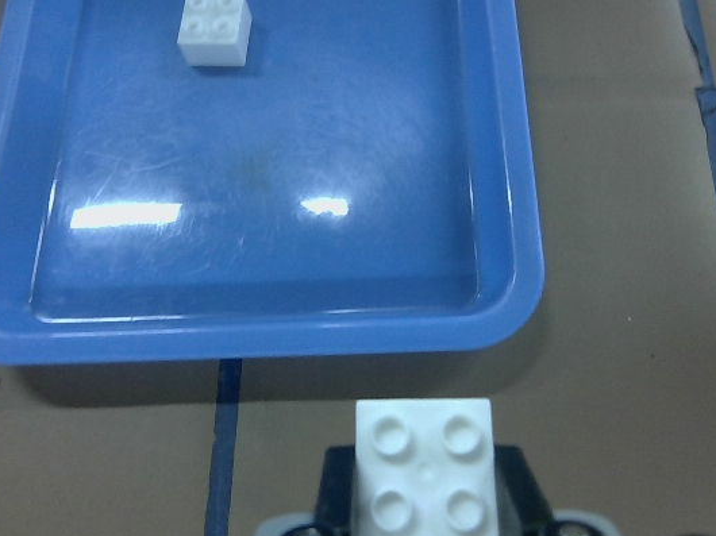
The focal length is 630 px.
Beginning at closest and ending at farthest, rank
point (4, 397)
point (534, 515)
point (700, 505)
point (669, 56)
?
point (534, 515) → point (700, 505) → point (4, 397) → point (669, 56)

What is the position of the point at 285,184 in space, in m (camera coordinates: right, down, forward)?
(-0.037, -0.043, 0.321)

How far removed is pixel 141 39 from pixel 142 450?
0.739 feet

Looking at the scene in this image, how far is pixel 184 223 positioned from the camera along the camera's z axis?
31.8 centimetres

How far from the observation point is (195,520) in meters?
0.273

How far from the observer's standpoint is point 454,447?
145 mm

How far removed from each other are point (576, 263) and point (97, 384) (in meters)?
0.231

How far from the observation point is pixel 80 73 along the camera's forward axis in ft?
1.159

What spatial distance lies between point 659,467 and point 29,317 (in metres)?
0.294

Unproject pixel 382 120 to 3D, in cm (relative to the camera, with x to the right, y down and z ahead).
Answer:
(1.3, -7.7, 32.9)

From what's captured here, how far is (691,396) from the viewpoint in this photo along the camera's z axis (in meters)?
0.273

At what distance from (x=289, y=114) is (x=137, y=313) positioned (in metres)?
0.128

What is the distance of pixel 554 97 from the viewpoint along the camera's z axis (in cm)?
32.7

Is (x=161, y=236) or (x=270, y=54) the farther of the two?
(x=270, y=54)

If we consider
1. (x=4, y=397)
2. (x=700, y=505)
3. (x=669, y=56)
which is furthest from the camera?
(x=669, y=56)

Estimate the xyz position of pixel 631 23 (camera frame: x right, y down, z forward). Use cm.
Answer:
(15.0, -13.4, 33.8)

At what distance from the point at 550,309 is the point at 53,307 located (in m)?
0.238

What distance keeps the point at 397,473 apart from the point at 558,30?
0.284m

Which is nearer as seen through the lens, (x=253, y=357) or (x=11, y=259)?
(x=253, y=357)

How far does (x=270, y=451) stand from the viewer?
28.0cm

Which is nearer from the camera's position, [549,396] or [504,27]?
[549,396]

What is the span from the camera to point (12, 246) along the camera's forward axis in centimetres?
30.6

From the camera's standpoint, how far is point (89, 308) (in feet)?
1.008
